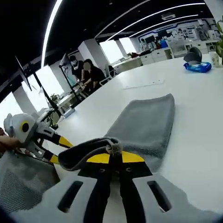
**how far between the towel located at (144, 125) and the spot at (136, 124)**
1.1 inches.

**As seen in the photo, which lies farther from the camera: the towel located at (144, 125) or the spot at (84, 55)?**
The spot at (84, 55).

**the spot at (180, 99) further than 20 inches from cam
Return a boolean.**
False

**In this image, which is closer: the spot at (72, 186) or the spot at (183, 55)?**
The spot at (72, 186).

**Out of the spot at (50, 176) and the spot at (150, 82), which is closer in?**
The spot at (50, 176).

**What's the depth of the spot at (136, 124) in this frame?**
10.7 inches.

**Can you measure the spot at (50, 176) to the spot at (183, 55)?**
113.3 inches.

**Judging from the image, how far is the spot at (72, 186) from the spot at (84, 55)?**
203.1 inches.

